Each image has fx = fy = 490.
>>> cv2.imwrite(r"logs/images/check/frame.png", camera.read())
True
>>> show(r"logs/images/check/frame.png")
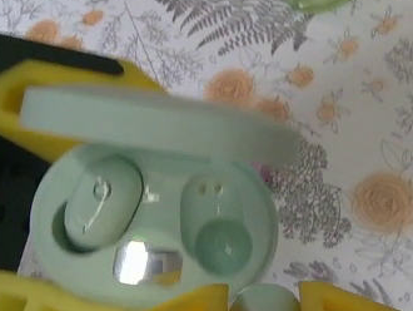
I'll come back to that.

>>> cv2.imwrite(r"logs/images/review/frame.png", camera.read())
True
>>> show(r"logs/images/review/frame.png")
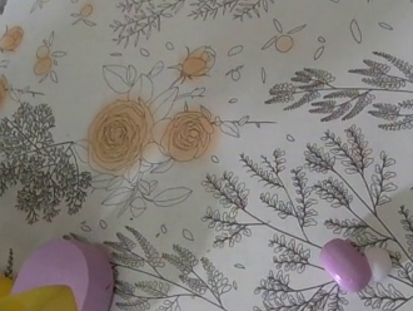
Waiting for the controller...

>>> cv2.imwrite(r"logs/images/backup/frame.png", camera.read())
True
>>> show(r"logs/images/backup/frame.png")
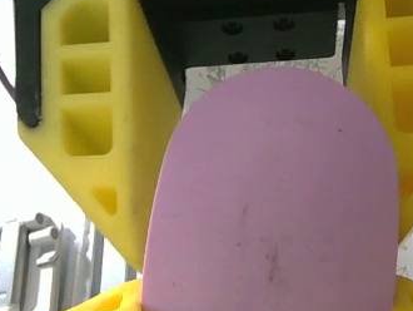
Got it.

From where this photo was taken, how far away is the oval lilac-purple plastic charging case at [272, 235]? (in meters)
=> Approx. 0.075 m.
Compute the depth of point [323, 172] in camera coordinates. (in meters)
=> Approx. 0.076 m.
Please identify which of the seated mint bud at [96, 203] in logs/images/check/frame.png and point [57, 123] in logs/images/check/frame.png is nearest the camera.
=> Point [57, 123] in logs/images/check/frame.png.
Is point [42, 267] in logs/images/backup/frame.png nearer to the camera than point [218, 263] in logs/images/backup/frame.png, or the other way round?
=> Point [218, 263] in logs/images/backup/frame.png.
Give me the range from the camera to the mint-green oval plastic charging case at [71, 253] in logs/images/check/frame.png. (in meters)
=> Approx. 0.119 m.
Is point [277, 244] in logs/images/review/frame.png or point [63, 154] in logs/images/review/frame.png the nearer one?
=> Point [277, 244] in logs/images/review/frame.png.
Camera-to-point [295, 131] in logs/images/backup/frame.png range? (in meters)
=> Approx. 0.079 m.
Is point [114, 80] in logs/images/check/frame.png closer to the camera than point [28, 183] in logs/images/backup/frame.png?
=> Yes.
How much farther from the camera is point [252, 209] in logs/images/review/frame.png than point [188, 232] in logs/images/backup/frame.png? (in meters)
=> 0.141 m.
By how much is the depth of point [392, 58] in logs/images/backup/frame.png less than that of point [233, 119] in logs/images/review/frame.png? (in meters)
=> 0.139 m.
